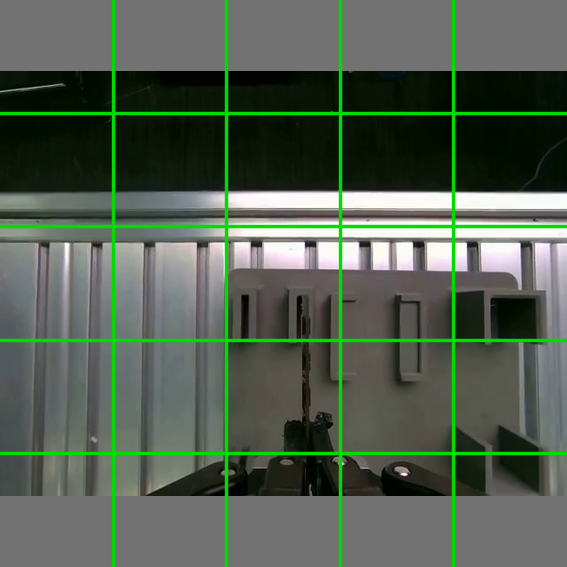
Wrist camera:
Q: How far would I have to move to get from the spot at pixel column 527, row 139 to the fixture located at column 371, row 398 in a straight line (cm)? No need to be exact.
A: Approx. 123 cm
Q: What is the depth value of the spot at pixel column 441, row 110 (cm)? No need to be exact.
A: Approx. 109 cm
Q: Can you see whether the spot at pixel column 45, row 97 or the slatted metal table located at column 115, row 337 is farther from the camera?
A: The spot at pixel column 45, row 97
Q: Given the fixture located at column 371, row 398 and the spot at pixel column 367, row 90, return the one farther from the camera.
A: The spot at pixel column 367, row 90
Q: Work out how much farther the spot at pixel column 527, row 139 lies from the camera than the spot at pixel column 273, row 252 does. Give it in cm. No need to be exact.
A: Approx. 84 cm
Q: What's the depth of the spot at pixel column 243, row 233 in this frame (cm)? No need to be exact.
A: Approx. 26 cm
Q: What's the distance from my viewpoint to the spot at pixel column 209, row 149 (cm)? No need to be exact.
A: Approx. 108 cm
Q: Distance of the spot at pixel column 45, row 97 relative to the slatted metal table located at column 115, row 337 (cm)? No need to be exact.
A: Approx. 123 cm
